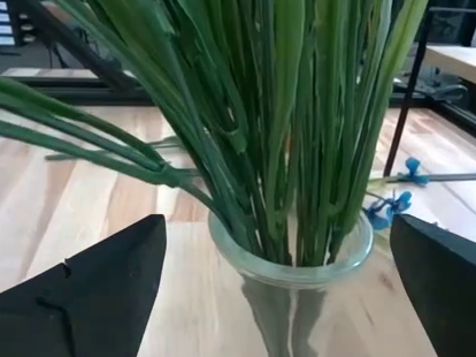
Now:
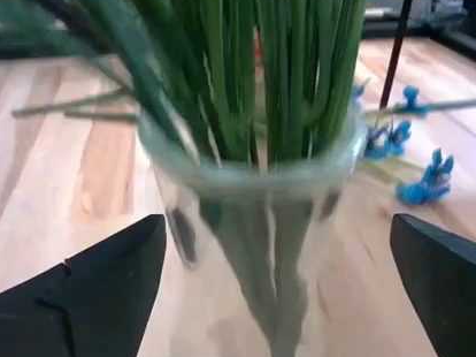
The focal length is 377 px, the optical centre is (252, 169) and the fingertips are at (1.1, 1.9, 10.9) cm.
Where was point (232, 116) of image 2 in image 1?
[274, 209]
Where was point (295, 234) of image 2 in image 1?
[313, 312]
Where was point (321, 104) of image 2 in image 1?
[341, 203]
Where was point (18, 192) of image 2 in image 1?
[50, 233]
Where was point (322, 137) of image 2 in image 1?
[341, 228]
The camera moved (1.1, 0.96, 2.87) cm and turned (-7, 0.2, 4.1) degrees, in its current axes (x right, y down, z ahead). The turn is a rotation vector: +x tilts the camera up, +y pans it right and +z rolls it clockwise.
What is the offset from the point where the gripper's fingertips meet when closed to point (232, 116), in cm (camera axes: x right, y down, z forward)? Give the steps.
Same point in image 1: (274, 209)
Lens distortion: small
With the camera's turn undone = (274, 209) rotated by (7, -0.2, -4.1) degrees = (274, 161)
Shift in y = 161 - 116 = 45 px
Pixels from centre = 161 - 169 = -8 px
Depth = (focal length × move down - pixels from centre × move ahead) / shift = (377 × 0.96 - (-8) × 2.87) / 45 = (361.92 - (-22.96)) / 45 = 384.88 / 45 = 8.6 cm
Right of the camera = (x - centre x) × depth / focal length = (232 - 252) × 8.6 / 377 = -0.5 cm
Down from the camera = (y - centre y) × depth / focal length = (116 - 169) × 8.6 / 377 = -1.2 cm
From the fingertips = (right, down, depth) - fingertips = (-0.5, -1.2, 8.6) - (1.1, 1.9, 10.9) = (-1.6, -3.1, -2.3) cm
Between the fingers? no
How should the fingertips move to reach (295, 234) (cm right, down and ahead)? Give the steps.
Same point in image 1: (313, 312)
Lens distortion: small
With the camera's turn undone = (313, 312) rotated by (7, -0.2, -4.1) degrees = (318, 257)
Shift in x = 318 - 295 = 23 px
Pixels from centre = 318 - 252 = 66 px
Depth = (focal length × move right - pixels from centre × move ahead) / shift = (377 × 1.1 - 66 × 2.87) / 23 = (414.7 - 189.42) / 23 = 225.28 / 23 = 9.8 cm
Right of the camera = (x - centre x) × depth / focal length = (295 - 252) × 9.8 / 377 = 1.1 cm
Down from the camera = (y - centre y) × depth / focal length = (234 - 169) × 9.8 / 377 = 1.7 cm
From the fingertips = (right, down, depth) - fingertips = (1.1, 1.7, 9.8) - (1.1, 1.9, 10.9) = (0.0, -0.2, -1.1) cm
Between the fingers? yes
